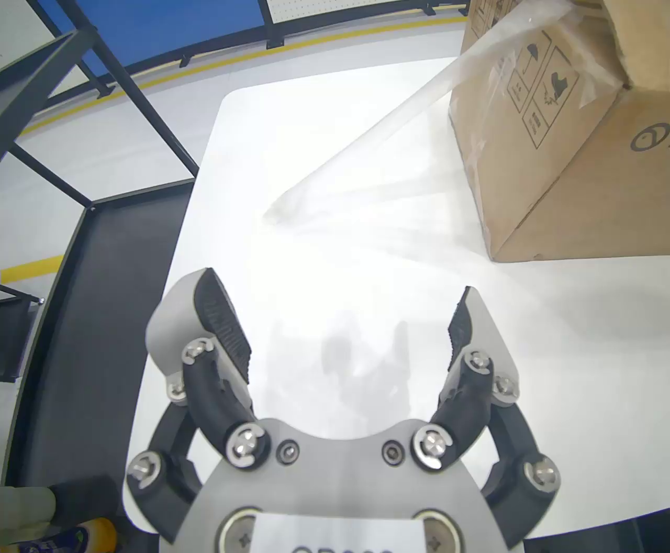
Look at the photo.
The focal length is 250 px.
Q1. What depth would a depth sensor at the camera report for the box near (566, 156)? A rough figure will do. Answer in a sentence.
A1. I'd estimate 5 inches.

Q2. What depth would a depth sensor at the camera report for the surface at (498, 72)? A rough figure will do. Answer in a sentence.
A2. I'd estimate 8 inches.

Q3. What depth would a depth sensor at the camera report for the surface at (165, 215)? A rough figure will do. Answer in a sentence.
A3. I'd estimate 24 inches.

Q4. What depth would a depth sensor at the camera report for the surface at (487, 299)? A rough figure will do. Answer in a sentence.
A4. I'd estimate 9 inches.

